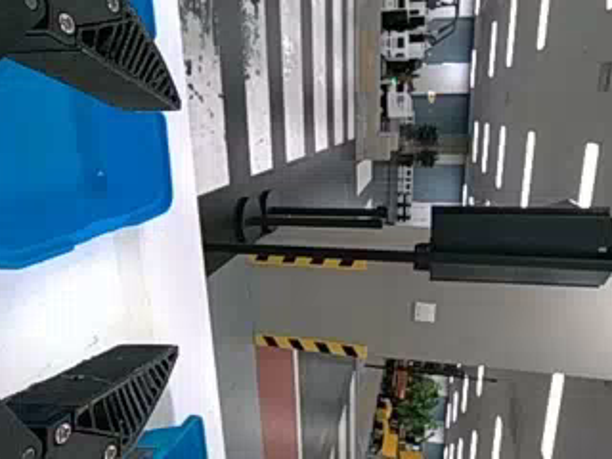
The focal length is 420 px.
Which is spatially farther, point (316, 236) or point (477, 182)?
point (477, 182)

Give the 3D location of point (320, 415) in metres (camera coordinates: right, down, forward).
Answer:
(0.182, 2.268, 5.014)

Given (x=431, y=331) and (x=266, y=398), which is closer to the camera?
(x=431, y=331)

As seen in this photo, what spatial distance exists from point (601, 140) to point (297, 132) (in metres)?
2.763

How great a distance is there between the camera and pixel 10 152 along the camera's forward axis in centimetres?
40.5

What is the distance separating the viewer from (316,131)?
433.7cm

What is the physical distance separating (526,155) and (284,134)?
438.2cm

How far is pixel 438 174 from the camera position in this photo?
12.872 metres

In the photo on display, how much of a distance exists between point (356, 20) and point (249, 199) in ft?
15.290

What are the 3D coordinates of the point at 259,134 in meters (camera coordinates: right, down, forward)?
(-0.318, -0.655, 2.882)

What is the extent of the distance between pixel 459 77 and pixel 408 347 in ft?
36.318

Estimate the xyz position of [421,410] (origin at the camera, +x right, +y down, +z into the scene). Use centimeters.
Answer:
(305.7, 476.7, 1070.7)

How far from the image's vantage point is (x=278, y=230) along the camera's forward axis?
3.159 meters

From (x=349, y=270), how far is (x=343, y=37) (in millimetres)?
3893

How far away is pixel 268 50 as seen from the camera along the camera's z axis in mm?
2973

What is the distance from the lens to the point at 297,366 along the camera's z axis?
3.999m

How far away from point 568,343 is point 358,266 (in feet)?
4.338

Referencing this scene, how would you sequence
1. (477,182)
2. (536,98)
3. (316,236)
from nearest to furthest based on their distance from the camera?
(316,236)
(536,98)
(477,182)

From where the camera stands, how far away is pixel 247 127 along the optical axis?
2.700 metres

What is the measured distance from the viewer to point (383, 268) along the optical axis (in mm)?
2562

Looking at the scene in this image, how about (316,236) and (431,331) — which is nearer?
(431,331)

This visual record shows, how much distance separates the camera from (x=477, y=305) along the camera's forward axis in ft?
8.036

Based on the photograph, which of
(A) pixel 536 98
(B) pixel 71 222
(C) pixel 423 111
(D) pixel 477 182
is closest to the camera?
(B) pixel 71 222
